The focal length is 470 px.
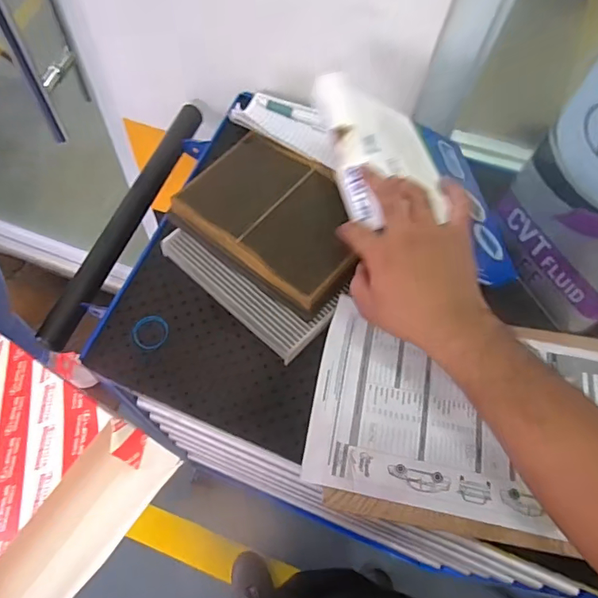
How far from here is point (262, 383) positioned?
522 mm

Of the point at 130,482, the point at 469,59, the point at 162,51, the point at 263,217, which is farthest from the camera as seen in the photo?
the point at 162,51

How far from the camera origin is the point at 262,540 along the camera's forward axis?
1.259 metres

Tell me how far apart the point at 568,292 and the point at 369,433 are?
0.876 ft

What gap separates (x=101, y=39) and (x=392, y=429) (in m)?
0.695

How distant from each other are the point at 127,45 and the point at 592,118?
2.002ft

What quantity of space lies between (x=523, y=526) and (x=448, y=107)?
19.77 inches

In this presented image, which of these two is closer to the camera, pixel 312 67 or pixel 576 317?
pixel 576 317

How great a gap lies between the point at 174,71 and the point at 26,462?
24.34 inches

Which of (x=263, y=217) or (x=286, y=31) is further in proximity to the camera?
(x=286, y=31)

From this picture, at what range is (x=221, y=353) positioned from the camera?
535 mm

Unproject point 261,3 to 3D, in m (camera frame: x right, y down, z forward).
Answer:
(-0.053, -0.368, 0.636)

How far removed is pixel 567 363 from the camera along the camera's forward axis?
55.1 cm

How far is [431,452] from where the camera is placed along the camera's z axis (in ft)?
1.596

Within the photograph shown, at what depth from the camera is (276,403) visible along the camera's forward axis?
0.513 meters

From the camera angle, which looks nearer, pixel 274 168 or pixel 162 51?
pixel 274 168

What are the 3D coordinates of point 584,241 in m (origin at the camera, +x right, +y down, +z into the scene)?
(0.278, -0.052, 0.504)

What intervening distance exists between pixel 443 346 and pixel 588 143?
238 millimetres

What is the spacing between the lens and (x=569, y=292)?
54.5 cm

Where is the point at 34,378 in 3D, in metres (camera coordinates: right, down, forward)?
(-0.227, 0.069, 0.371)

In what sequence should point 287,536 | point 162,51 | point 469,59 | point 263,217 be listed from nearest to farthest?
point 263,217 < point 469,59 < point 162,51 < point 287,536

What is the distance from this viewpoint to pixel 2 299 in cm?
92.8

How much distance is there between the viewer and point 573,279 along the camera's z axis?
537 millimetres
